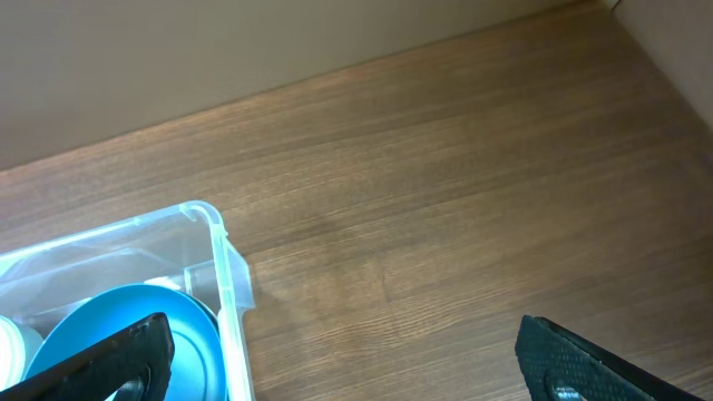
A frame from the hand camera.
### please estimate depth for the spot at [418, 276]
42.6 cm

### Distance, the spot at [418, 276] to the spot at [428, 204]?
9.3 cm

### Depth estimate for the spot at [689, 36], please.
48.6 cm

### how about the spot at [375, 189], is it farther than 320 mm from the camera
yep

